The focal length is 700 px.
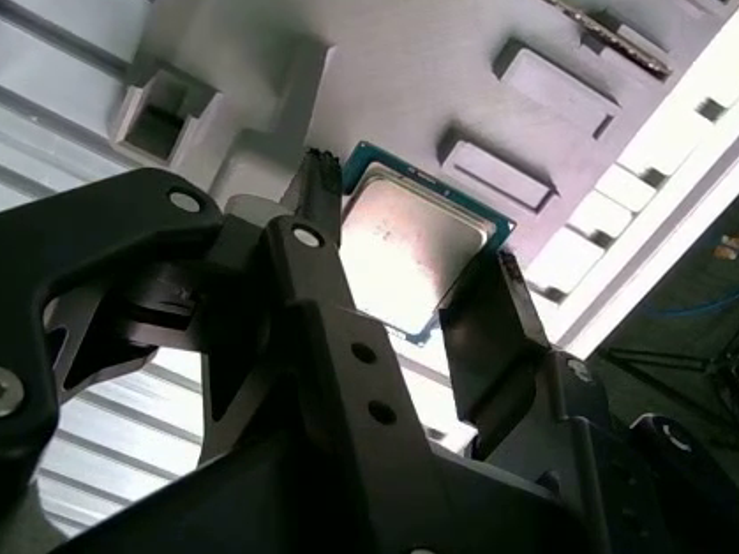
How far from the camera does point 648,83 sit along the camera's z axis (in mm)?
294

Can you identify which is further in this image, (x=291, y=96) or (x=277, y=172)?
(x=291, y=96)

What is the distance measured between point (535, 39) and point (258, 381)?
0.835ft

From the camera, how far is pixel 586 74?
0.313 meters

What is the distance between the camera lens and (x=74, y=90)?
323mm

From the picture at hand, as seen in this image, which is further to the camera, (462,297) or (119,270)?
(462,297)

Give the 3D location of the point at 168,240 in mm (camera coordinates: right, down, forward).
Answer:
(-29, -5, 101)

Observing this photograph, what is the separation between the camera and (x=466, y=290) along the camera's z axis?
15.7 centimetres

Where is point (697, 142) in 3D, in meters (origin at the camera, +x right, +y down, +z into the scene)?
(0.158, -0.065, 0.339)

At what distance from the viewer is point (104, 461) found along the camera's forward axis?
449mm

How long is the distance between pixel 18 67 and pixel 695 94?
0.314 metres

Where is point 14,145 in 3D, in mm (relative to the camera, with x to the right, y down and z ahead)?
(-174, -64, 336)

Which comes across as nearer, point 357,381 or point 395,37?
point 357,381

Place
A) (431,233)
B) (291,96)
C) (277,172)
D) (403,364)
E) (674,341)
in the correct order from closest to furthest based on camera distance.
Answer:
(431,233)
(277,172)
(291,96)
(403,364)
(674,341)

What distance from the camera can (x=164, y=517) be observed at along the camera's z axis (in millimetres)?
65

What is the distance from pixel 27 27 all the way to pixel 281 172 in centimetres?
19.5

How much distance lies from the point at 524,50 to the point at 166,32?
155 mm

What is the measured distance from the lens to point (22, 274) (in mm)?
81

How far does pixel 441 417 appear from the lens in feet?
1.416

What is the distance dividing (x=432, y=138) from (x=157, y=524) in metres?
0.284

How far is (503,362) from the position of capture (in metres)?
0.134

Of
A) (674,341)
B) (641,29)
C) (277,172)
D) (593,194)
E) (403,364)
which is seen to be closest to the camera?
(277,172)

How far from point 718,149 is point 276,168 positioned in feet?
0.817
